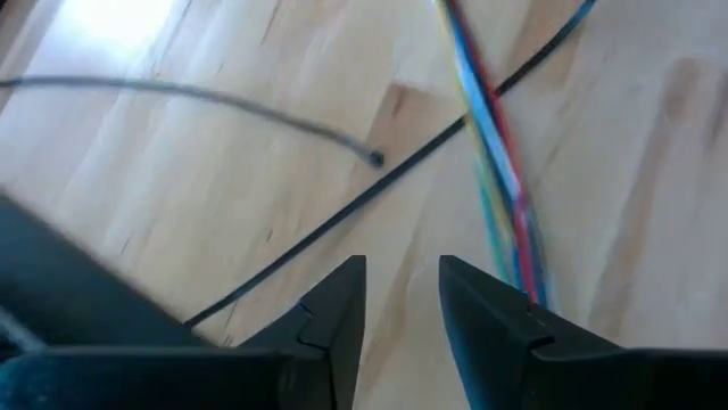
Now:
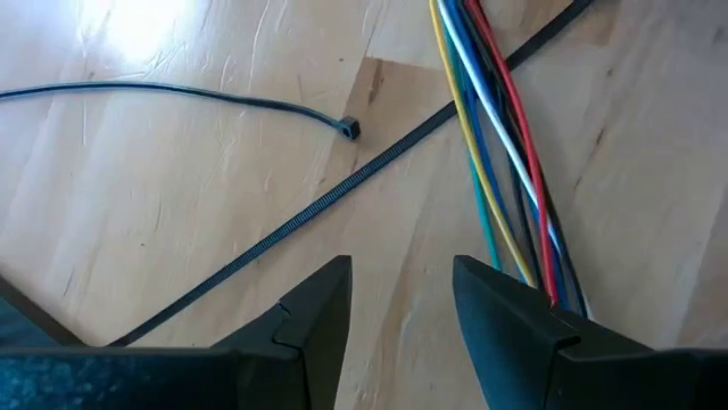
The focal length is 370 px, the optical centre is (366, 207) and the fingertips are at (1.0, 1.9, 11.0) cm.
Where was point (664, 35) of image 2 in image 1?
[599, 87]
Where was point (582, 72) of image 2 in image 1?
[546, 106]
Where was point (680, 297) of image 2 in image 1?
[590, 282]
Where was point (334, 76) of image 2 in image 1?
[365, 99]
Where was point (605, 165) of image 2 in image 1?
[556, 172]
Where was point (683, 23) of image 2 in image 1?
[610, 80]
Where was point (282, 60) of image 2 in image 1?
[323, 85]
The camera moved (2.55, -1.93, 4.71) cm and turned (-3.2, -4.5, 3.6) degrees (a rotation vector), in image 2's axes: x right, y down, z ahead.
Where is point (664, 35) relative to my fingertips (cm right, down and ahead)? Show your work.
In image 1: (599, 87)
Lens distortion: small
Corrected for the turn = (599, 87) rotated by (3.2, 4.5, -3.6) degrees = (638, 40)
Shift in x = 638 − 664 = -26 px
Pixels from centre = 638 − 366 = 272 px
Depth = (focal length × move right − pixels from centre × move ahead) ÷ shift = (370 × 2.55 − 272 × 4.71) ÷ (-26) = (943.5 − 1281.12) ÷ (-26) = -337.62 ÷ (-26) = 13.0 cm
Right of the camera = (x − centre x) × depth ÷ focal length = (664 − 366) × 13.0 ÷ 370 = 10.5 cm
Down from the camera = (y − centre y) × depth ÷ focal length = (35 − 207) × 13.0 ÷ 370 = -6.0 cm
From the fingertips = (right, down, depth) − fingertips = (10.5, -6.0, 13.0) − (1.0, 1.9, 11.0) = (9.5, -7.9, 2.0) cm
If I closed now, would that point be between the fingertips? no
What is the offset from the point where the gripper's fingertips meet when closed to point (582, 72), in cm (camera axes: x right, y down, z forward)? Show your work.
In image 1: (546, 106)
Lens distortion: small
Corrected for the turn = (546, 106) rotated by (3.2, 4.5, -3.6) degrees = (579, 66)
Shift in y = 66 − 72 = -6 px, too small to triangulate
Estimated depth ≈ 12.9 cm
Right of the camera = (x − centre x) × depth ÷ focal length = (582 − 366) × 12.9 ÷ 370 = 7.5 cm
Down from the camera = (y − centre y) × depth ÷ focal length = (72 − 207) × 12.9 ÷ 370 = -4.7 cm
From the fingertips = (right, down, depth) − fingertips = (7.5, -4.7, 12.9) − (1.0, 1.9, 11.0) = (6.5, -6.6, 1.9) cm
If I closed now, would that point be between the fingertips? no
